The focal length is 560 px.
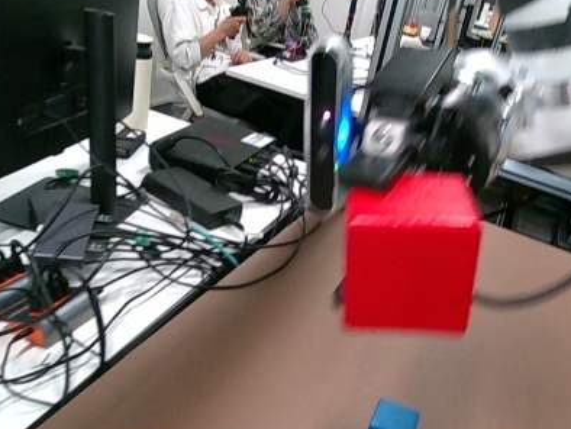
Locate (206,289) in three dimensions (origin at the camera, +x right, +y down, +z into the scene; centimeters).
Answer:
(-11.6, 11.3, 86.4)

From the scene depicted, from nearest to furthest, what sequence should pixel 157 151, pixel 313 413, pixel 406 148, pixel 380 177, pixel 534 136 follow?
pixel 380 177
pixel 406 148
pixel 534 136
pixel 313 413
pixel 157 151

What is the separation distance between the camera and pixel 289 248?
101.1cm

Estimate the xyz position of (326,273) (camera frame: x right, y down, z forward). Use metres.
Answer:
(0.072, 0.101, 0.961)

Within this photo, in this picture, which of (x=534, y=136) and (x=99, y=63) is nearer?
(x=534, y=136)

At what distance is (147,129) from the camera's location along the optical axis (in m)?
1.405

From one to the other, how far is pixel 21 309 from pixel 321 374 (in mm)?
377

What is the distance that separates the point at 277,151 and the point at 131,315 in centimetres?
66.4

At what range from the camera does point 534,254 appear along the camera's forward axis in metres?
1.177

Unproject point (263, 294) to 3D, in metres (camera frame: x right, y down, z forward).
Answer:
(-0.033, 0.124, 0.872)

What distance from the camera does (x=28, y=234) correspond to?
0.931 m

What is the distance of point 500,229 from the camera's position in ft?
4.132

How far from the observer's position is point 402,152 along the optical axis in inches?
12.33

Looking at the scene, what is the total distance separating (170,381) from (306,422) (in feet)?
0.552

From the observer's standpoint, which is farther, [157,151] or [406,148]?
[157,151]

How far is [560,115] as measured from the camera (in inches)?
14.96

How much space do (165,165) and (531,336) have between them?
2.476ft

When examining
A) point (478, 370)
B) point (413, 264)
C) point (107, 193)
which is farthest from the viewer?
point (107, 193)

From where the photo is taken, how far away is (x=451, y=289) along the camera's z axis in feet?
0.887

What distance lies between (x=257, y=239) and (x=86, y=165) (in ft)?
1.316

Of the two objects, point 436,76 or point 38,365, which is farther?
point 38,365

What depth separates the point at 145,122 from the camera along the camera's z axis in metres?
1.385

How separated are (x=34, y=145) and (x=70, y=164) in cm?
25.6
